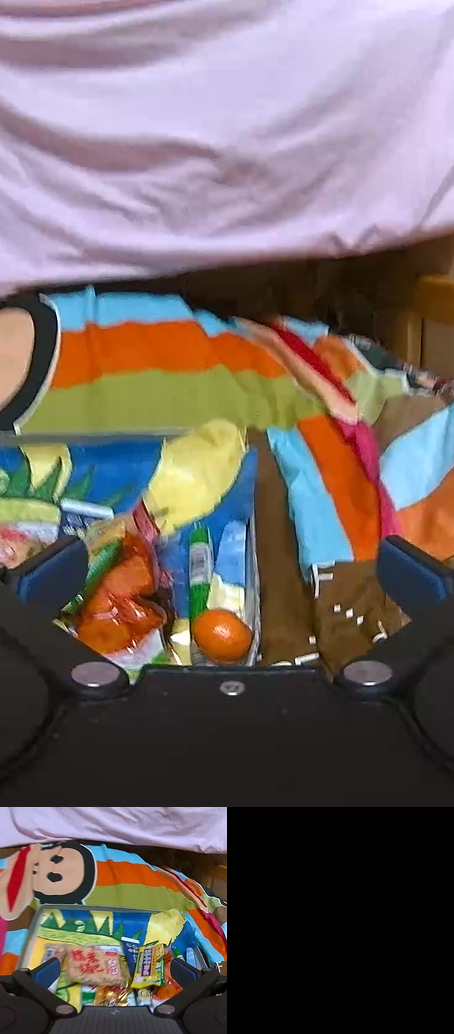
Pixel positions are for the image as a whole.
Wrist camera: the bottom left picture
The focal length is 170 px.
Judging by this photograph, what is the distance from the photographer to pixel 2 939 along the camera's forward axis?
307mm

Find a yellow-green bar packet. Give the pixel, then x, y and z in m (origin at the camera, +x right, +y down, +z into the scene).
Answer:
(149, 965), at (0.063, 0.080, 0.293)

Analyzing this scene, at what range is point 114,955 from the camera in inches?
12.40

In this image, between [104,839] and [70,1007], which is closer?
[70,1007]

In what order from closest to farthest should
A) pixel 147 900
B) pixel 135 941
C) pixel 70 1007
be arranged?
pixel 70 1007, pixel 135 941, pixel 147 900

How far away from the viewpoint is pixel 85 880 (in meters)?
0.458

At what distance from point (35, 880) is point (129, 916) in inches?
10.54

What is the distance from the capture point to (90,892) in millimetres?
443

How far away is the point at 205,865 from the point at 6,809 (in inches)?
34.66

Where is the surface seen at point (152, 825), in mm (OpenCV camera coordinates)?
(129, -313, 494)

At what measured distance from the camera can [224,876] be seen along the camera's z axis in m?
0.534

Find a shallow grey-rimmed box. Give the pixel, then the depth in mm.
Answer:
(33, 928), 348 mm

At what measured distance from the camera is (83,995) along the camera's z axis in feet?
0.903

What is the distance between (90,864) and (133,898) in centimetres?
16.5

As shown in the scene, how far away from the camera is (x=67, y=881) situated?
0.447 m

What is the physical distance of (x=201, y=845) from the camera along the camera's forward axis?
0.500 m

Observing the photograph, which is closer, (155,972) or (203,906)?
(155,972)

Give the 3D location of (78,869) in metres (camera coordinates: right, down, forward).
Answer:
(-0.100, -0.146, 0.471)

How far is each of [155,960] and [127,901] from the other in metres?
0.189

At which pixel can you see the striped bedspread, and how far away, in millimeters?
[128, 872], 482 millimeters
